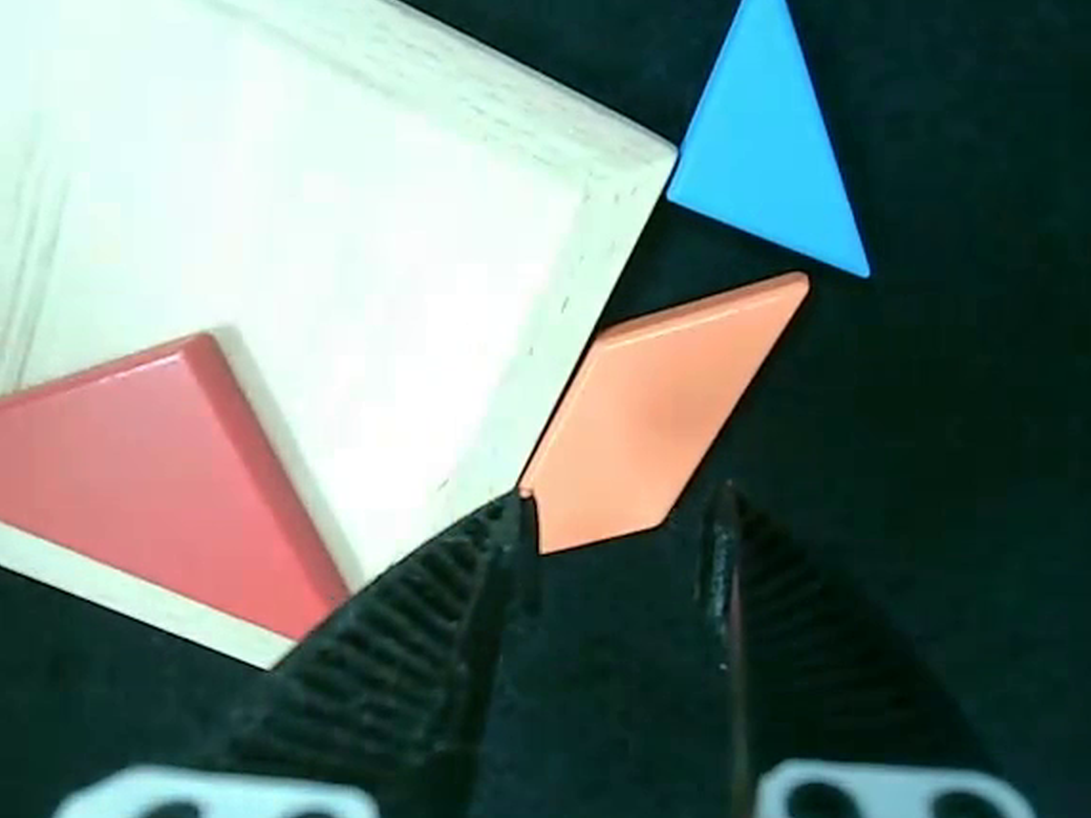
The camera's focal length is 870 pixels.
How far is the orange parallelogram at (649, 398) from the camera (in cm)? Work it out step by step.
Real size ≈ 5.5 cm
Endpoints: (553, 551), (715, 295)
Size in pixels = √((715 - 553)² + (551 - 295)²) = 303 px
Depth = focal length · real size / size in pixels = 870 · 5.5 / 303 = 15.8 cm
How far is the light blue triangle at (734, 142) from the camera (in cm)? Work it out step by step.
Real size ≈ 2.2 cm
Endpoints: (676, 161), (822, 115)
Size in pixels = √((822 - 676)² + (161 - 115)²) = 153 px
Depth = focal length · real size / size in pixels = 870 · 2.2 / 153 = 12.5 cm
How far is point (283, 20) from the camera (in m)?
0.128
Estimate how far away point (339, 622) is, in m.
0.100
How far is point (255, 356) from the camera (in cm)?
14.8
